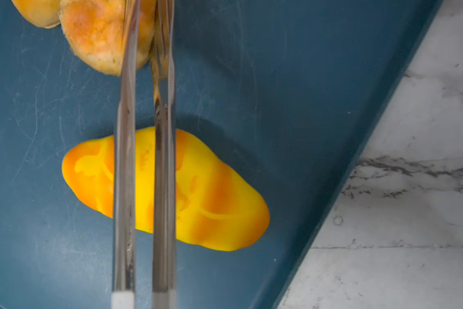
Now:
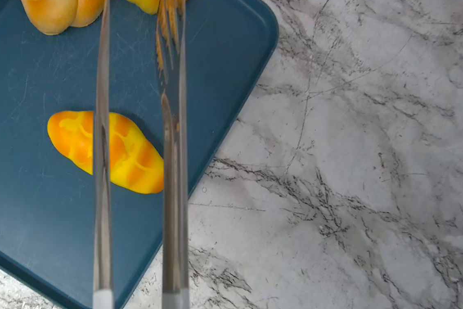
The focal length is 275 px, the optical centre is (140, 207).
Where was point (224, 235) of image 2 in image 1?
[387, 298]
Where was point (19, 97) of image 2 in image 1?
[31, 130]
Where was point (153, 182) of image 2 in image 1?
[241, 233]
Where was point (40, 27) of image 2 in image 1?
[34, 20]
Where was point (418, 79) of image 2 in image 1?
out of view
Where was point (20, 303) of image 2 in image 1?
out of view
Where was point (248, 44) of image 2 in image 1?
out of view
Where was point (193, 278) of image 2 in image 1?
out of view
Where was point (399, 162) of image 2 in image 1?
out of view
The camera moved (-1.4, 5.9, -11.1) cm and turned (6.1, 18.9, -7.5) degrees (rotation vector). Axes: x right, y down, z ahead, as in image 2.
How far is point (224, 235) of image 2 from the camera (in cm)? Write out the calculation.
In image 1: (387, 298)
Lens distortion: small, but non-square pixels can throw off triangulation
Depth ≈ 31.2 cm
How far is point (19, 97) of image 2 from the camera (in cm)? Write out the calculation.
In image 1: (31, 130)
Lens distortion: small, but non-square pixels can throw off triangulation
Depth ≈ 28.8 cm
